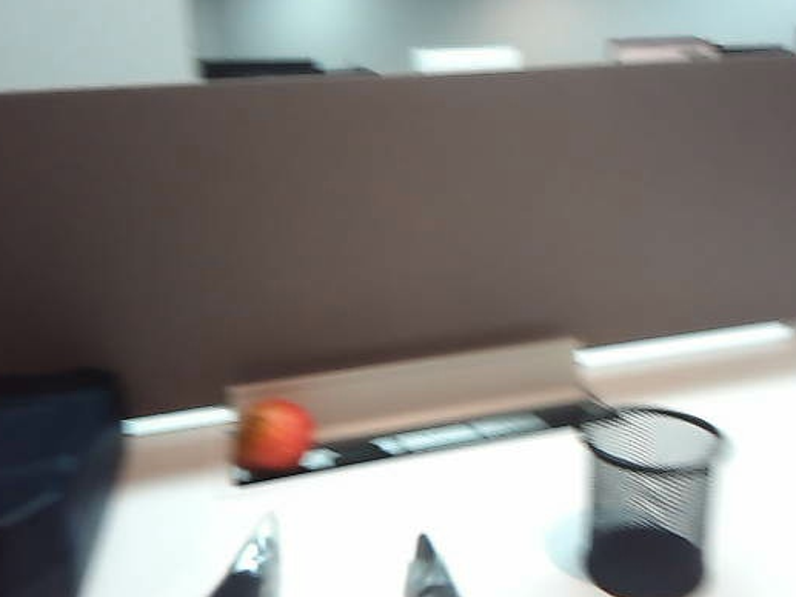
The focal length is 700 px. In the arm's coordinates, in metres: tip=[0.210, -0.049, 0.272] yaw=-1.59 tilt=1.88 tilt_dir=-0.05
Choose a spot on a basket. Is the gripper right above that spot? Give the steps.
Basket: at (652, 499)
Spot straight below the gripper: below the image
Offset right in the image ≈ 0.138 m
Offset up in the image ≈ 0.310 m
Image right, in the arm's axes = (cos(yaw), sin(yaw)) = (cos(-1.59), sin(-1.59)) = (-0.019, -1.000)
Image up, in the arm's axes = (-sin(yaw), cos(yaw)) = (1.000, -0.019)
Move = offset right × image right + offset up × image up = 0.138 × (-0.019, -1.000) + 0.310 × (1.000, -0.019) = (0.307, -0.144) m
Goal = tip + move = (0.210, -0.049) + (0.307, -0.144) = (0.517, -0.193) m
Length of the move = √(0.307² + (-0.144)²) = 0.339 m
Lined up (within 0.02 m)? 0.339 ≥ 0.02, so no
